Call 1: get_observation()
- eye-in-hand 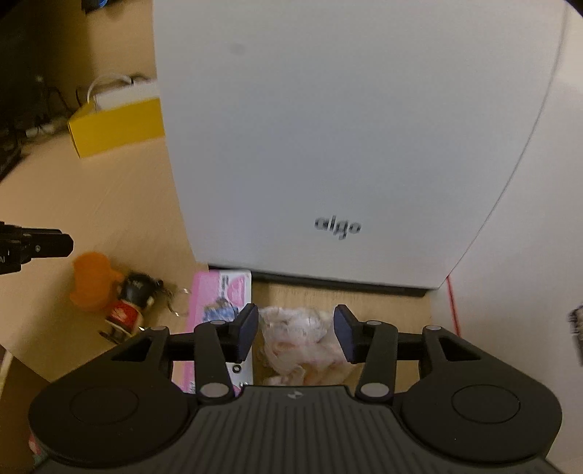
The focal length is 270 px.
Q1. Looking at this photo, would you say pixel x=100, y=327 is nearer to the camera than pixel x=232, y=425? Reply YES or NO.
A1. NO

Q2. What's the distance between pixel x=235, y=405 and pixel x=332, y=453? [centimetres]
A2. 2.4

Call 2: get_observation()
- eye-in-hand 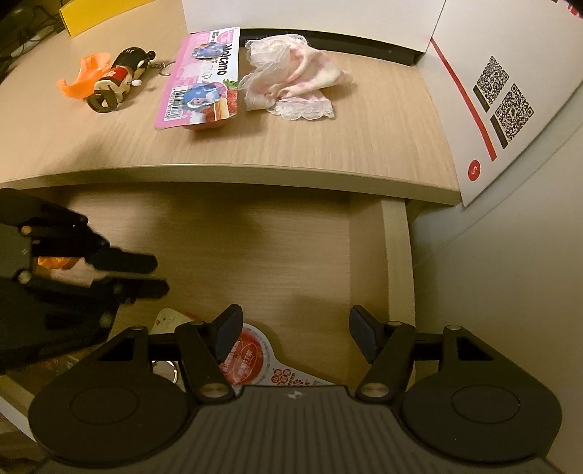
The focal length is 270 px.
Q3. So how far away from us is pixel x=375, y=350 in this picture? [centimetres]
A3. 9.0

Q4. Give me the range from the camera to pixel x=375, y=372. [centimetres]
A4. 6.3

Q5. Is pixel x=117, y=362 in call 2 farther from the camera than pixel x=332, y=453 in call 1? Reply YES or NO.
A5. YES

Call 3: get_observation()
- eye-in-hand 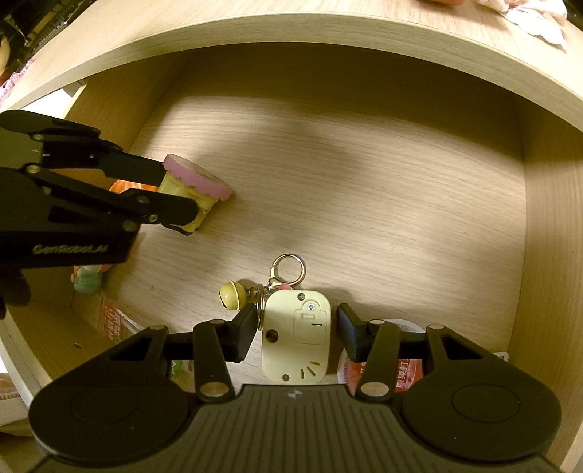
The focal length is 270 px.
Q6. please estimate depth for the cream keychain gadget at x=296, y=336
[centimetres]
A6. 12.3

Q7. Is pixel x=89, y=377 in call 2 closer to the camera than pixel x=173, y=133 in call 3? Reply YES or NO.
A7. YES

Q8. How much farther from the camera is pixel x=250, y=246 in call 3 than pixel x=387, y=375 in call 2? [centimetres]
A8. 11.2

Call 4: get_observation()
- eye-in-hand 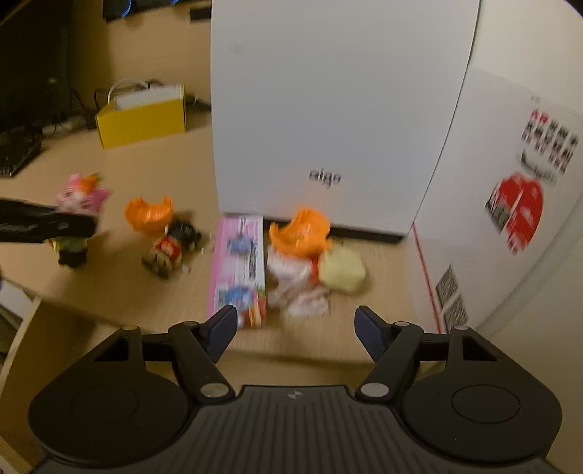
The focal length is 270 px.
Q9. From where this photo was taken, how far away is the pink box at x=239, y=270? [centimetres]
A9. 24.7

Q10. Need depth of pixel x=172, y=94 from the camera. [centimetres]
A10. 48.9

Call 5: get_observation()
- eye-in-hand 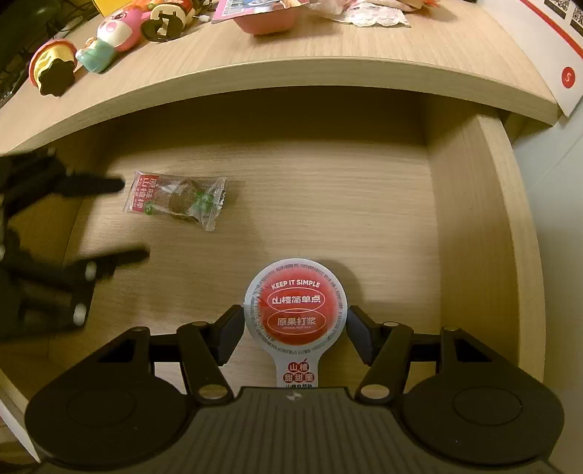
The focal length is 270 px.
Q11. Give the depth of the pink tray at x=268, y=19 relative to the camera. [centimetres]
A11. 9.7

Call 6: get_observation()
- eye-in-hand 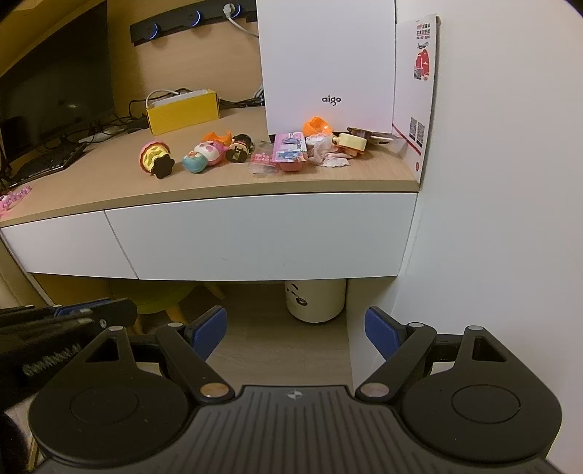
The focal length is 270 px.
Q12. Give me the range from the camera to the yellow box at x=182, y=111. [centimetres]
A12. 60.3

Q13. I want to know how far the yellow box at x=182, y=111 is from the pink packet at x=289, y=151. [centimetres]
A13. 44.0

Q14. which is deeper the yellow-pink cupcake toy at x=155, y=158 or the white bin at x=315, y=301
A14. white bin

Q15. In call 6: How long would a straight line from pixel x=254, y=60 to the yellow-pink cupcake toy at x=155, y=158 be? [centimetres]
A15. 54.9

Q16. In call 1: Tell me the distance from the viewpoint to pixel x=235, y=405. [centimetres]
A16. 5.1

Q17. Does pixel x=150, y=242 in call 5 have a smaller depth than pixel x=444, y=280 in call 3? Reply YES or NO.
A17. NO

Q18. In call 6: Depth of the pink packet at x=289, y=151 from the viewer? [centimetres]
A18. 33.6

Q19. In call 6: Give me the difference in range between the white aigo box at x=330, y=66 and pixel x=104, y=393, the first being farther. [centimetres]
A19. 30.9

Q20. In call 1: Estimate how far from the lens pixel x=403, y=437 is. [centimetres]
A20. 3.9

